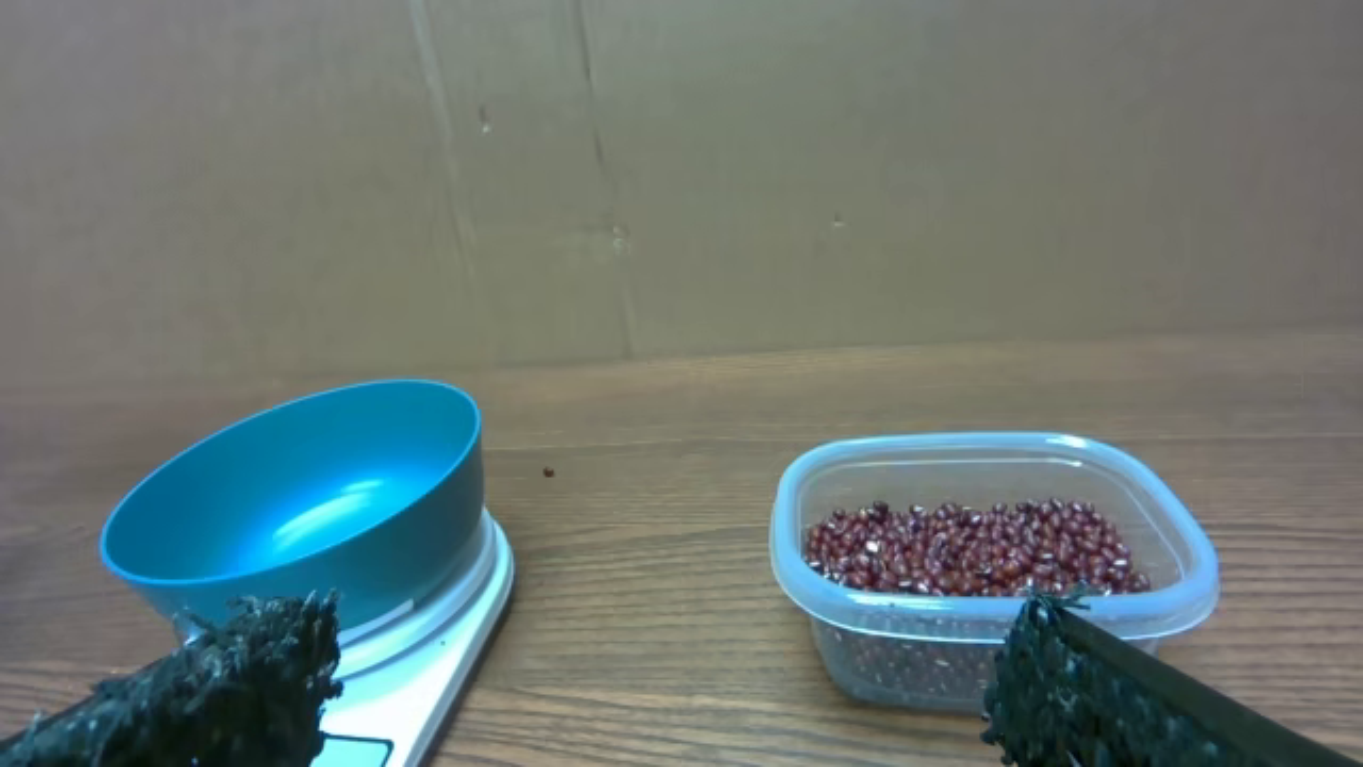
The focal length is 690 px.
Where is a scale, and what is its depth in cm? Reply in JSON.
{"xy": [414, 650], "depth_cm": 31.3}
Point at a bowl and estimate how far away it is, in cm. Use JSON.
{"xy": [320, 501], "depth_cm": 39.6}
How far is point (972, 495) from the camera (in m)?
0.331
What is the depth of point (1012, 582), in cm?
27.4
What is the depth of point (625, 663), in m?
0.323
